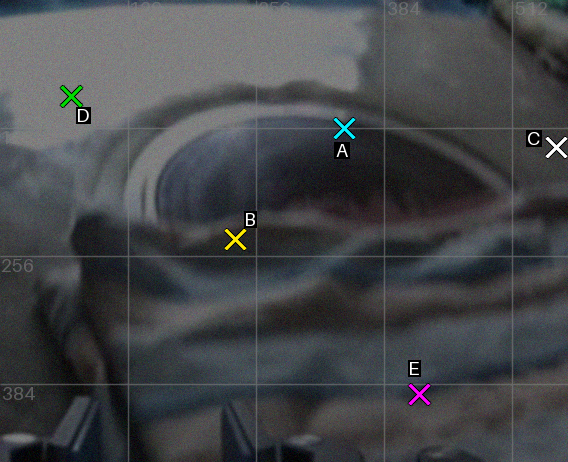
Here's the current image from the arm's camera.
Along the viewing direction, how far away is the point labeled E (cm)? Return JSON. {"result_cm": 25.9}
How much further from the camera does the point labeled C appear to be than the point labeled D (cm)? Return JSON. {"result_cm": 7.6}
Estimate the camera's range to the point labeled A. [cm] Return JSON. {"result_cm": 45.1}
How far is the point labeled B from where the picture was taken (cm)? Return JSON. {"result_cm": 30.9}
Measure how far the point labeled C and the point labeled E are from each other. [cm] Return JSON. {"result_cm": 32.8}
